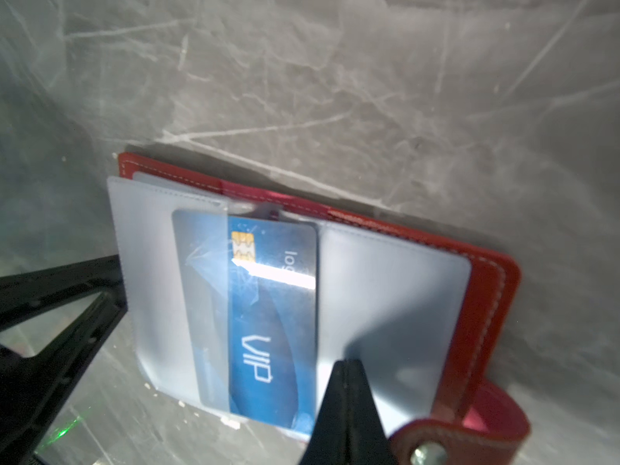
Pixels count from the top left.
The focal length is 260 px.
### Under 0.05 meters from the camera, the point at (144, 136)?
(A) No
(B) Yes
A

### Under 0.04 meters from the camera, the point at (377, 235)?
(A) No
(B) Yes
A

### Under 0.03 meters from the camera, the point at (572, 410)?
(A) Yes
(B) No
B

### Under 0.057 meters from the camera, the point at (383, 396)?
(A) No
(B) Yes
A

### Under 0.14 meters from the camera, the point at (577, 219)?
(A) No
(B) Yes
B

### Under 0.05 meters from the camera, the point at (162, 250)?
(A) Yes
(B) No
B

